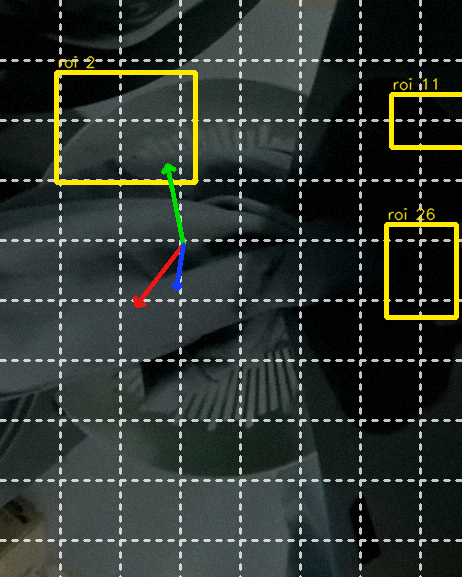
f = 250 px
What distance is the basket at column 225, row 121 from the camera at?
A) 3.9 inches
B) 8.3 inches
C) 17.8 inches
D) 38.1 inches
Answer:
B
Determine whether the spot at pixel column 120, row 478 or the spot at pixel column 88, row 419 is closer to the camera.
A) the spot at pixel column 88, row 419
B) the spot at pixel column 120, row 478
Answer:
A
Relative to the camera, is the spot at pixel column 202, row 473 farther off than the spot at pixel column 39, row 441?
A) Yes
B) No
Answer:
B
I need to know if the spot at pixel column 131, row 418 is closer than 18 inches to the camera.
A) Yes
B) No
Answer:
A
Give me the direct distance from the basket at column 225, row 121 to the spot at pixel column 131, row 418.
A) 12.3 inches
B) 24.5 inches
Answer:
A
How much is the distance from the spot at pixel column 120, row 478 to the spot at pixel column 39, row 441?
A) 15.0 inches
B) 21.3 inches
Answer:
A
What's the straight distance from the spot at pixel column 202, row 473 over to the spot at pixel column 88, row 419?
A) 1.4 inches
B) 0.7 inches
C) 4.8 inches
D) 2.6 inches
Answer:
C
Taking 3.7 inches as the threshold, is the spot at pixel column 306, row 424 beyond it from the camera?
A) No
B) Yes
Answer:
B
